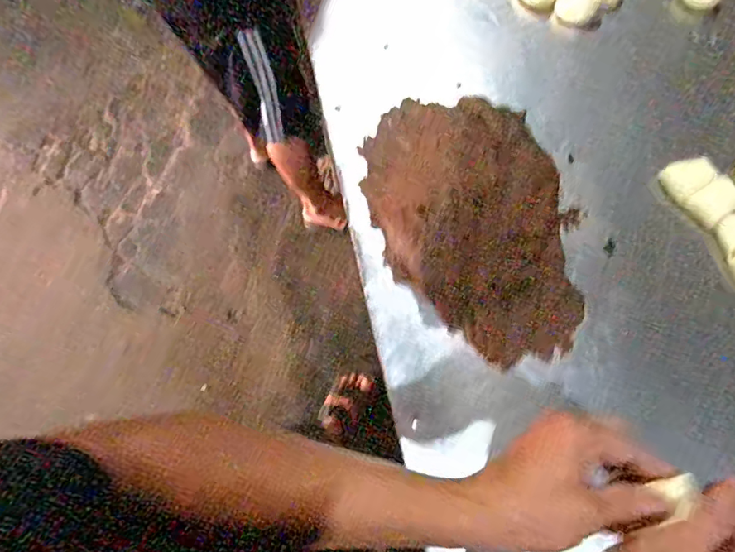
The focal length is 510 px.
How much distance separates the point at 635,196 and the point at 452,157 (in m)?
0.249

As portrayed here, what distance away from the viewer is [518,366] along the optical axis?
0.552 m

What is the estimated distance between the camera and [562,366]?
54.8cm

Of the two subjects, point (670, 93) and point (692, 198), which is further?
point (670, 93)

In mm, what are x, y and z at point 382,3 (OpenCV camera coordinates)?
(24, -376, 728)

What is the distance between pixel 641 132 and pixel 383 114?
33.8 cm

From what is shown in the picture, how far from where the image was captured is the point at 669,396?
501mm

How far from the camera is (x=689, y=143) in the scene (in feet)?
2.100

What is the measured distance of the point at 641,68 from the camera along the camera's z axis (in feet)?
2.254

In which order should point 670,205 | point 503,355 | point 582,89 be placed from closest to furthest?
point 503,355 < point 670,205 < point 582,89

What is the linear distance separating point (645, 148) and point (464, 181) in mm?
273

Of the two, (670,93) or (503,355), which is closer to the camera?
(503,355)

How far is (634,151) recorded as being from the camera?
2.116ft

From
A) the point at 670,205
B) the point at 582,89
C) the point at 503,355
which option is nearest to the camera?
the point at 503,355

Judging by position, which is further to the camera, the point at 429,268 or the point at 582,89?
the point at 582,89

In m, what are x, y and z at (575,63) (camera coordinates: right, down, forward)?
(0.284, -0.288, 0.689)

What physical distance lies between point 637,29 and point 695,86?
0.380 feet

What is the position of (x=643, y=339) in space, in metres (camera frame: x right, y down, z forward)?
(0.308, 0.071, 0.546)

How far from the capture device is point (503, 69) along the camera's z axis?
687mm

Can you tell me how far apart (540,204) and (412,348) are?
0.722 ft

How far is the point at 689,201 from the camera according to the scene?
0.603m

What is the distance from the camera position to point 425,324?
57.7cm

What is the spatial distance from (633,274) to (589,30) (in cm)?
35.9
